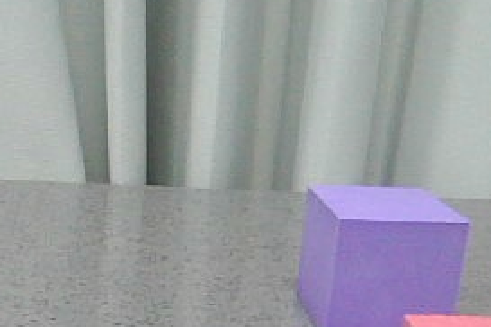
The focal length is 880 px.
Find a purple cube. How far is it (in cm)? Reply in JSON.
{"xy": [383, 248], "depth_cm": 39.1}
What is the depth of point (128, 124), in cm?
62.8
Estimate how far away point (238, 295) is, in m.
0.45
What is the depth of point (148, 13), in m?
0.62
